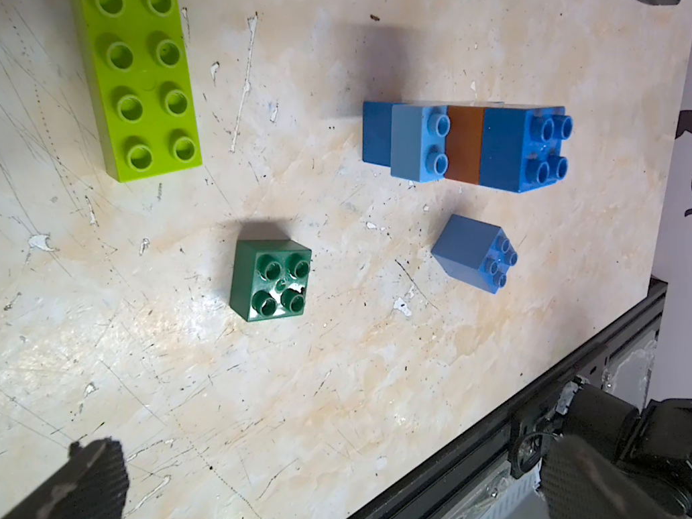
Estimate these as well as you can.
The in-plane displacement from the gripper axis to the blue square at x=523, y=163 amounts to 7.7 cm right and 2.4 cm up.
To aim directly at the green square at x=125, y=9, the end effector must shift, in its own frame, up.
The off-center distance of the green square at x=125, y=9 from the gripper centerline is 6.8 cm left.
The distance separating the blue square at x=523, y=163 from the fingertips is 13.4 cm.
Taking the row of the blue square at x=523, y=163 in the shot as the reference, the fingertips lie below it.
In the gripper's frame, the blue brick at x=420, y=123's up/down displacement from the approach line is 3.2 cm up.
